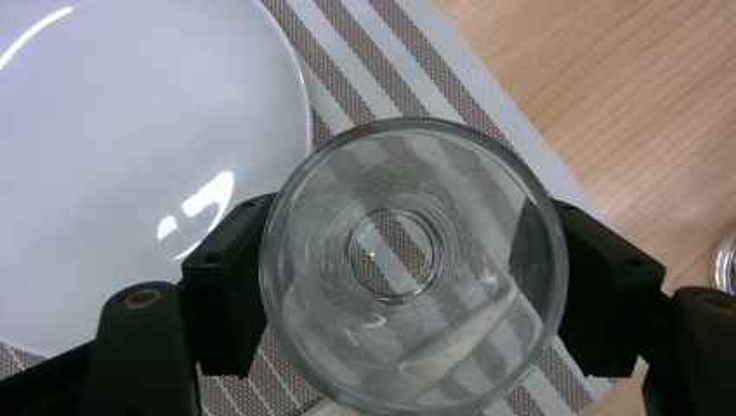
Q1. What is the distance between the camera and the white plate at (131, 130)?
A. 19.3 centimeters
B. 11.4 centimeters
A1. A.

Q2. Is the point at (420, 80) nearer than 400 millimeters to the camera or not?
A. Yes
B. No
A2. A.

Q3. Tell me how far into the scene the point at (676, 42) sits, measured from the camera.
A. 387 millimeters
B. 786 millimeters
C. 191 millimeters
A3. C.

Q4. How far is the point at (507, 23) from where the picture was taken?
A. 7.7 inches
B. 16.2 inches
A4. A.

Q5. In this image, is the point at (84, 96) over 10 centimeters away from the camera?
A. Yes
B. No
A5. A.

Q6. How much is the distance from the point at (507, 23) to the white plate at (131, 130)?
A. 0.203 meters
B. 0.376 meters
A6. A.

